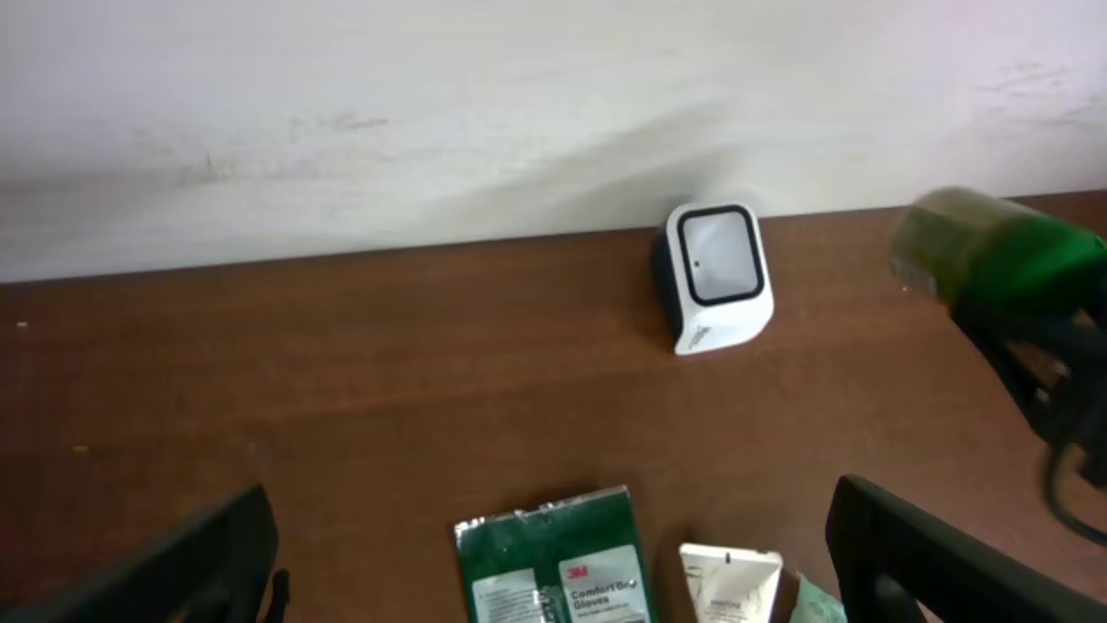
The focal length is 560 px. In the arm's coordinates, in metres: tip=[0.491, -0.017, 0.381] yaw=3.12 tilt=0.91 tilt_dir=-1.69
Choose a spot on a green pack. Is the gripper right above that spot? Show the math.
Green pack: pixel (550, 559)
Where the gripper would land: (492, 565)
Gap right in the picture ≈ 0.045 m
Gap up in the picture ≈ 0.005 m
Picture right, in the arm's axes = (cos(yaw), sin(yaw)) = (cos(3.12), sin(3.12)) = (-1.000, 0.022)
Picture up, in the arm's axes = (-sin(yaw), cos(yaw)) = (-0.022, -1.000)
Move = gap right * picture right + gap up * picture up = 0.045 * (-1.000, 0.022) + 0.005 * (-0.022, -1.000) = (-0.045, -0.004) m
New position = tip + move = (0.491, -0.017) + (-0.045, -0.004) = (0.446, -0.021) m
Length of the move = sqrt((-0.045)^2 + (-0.004)^2) = 0.045 m
Lined up (within 0.02 m)? 0.045 >= 0.02, so no
